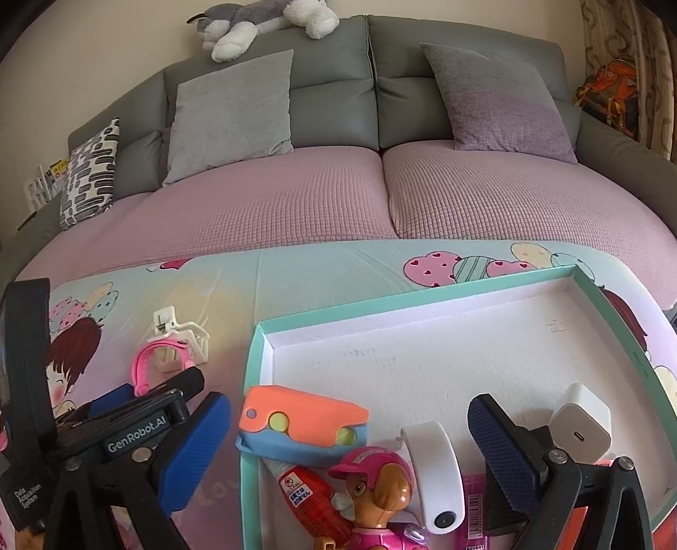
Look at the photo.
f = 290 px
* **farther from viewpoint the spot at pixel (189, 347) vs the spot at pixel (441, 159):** The spot at pixel (441, 159)
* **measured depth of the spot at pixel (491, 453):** 74 mm
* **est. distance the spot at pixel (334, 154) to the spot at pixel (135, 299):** 553 mm
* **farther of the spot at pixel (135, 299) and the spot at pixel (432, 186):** The spot at pixel (432, 186)
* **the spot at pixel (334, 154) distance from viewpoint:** 668 mm
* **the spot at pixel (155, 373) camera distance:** 208 mm
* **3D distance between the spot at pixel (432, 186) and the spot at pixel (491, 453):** 436 mm
